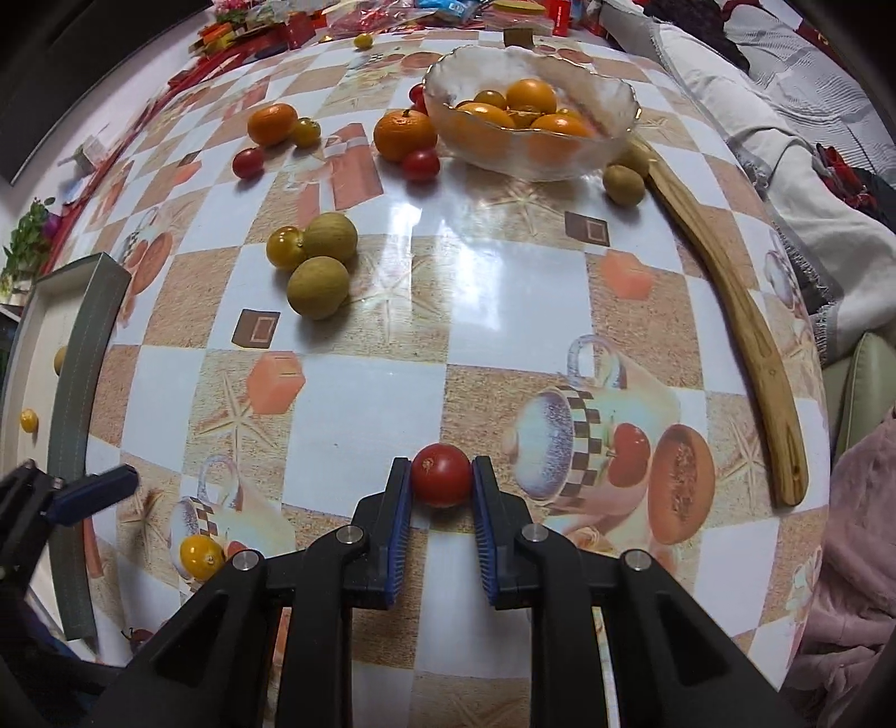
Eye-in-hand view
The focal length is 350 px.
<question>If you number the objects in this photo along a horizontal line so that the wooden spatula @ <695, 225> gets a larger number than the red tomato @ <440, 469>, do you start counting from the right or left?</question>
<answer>left</answer>
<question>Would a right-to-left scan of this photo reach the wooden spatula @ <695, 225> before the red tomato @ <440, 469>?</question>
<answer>yes</answer>
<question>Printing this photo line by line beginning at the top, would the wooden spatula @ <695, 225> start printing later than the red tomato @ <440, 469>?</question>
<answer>no</answer>
